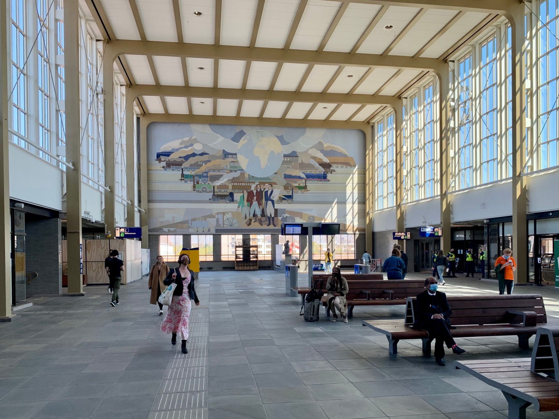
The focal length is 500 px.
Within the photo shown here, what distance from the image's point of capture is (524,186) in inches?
794

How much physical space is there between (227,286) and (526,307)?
15.5 m

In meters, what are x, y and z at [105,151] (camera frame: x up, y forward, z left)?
(2.74, 23.36, 8.15)

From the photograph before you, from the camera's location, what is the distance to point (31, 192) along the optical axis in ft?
49.4

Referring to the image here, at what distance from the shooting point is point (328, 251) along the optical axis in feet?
106

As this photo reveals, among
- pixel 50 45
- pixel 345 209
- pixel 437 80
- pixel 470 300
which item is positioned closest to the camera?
pixel 470 300

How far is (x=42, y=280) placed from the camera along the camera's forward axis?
17.5 meters

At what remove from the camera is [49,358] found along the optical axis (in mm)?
7617

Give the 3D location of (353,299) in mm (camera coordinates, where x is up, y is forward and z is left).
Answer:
(-2079, 11453, -1697)

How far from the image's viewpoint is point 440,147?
89.4 feet

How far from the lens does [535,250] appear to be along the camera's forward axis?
812 inches

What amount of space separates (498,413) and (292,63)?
24.7m

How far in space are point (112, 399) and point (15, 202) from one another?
10731 mm

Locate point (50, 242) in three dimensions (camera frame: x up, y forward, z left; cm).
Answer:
(-120, 1788, 822)

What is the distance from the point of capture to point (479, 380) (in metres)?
6.11

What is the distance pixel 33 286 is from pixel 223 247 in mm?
21810

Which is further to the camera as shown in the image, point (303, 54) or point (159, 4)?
point (303, 54)

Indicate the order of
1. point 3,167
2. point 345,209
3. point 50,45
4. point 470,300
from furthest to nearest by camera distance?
point 345,209 → point 50,45 → point 3,167 → point 470,300

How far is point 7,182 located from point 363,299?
28.4 ft

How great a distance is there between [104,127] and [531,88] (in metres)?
19.0

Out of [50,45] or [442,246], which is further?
[442,246]

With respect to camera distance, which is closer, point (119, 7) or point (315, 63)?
point (119, 7)

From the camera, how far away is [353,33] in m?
23.7
